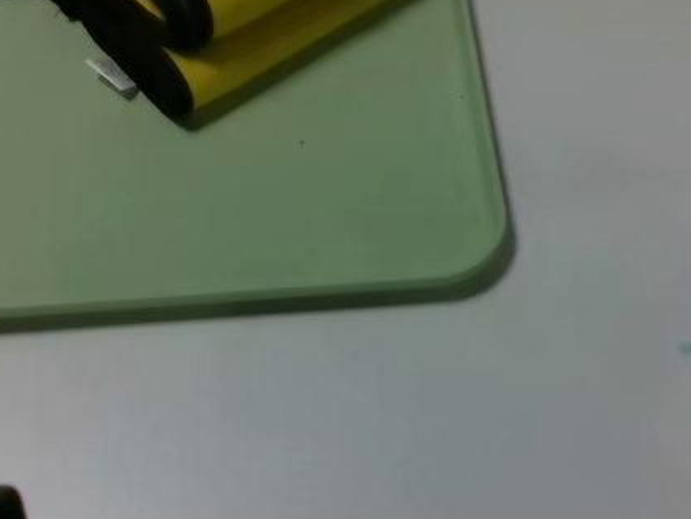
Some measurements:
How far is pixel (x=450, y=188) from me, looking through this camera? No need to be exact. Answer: 43 cm.
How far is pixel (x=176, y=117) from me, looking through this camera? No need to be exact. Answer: 46 cm.
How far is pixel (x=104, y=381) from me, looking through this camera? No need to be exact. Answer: 39 cm.
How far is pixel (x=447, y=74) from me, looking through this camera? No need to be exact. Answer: 46 cm.
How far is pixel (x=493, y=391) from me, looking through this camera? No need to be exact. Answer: 38 cm.
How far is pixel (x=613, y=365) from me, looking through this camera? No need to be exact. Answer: 38 cm.
